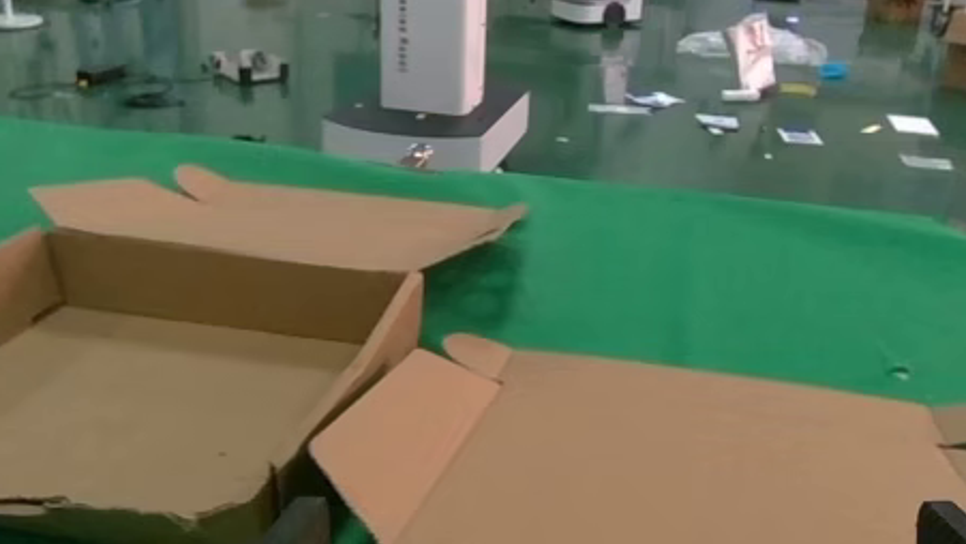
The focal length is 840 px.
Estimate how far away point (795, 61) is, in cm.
477.1
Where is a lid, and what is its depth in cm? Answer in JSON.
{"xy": [305, 225], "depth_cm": 62.5}
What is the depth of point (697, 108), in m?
3.924
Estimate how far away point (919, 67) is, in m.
5.038
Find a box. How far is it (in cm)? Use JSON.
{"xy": [118, 380], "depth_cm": 45.9}
